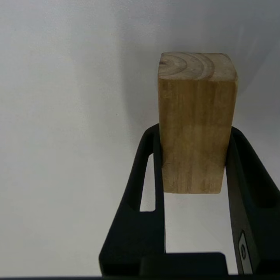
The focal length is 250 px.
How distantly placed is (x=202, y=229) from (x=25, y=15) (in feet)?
0.566

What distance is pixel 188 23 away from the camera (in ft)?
0.354

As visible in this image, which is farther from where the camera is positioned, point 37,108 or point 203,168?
point 37,108

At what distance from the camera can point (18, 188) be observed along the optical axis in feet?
0.613

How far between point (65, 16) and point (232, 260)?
21.5 cm

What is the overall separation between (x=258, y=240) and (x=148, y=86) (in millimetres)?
89

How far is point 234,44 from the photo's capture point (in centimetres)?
10.9

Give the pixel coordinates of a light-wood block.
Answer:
(196, 117)

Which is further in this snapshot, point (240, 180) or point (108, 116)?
point (108, 116)

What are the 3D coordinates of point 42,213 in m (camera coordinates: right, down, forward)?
(-0.073, 0.055, 0.200)

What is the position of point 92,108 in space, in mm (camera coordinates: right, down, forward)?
(-25, -17, 140)

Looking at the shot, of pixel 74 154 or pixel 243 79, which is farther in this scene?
pixel 74 154

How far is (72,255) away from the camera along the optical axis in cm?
23.2

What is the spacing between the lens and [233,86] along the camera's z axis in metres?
0.085

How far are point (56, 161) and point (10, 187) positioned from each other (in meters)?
0.046

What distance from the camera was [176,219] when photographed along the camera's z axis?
18.5cm

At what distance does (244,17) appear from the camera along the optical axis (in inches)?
4.04

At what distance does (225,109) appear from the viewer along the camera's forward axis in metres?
0.090
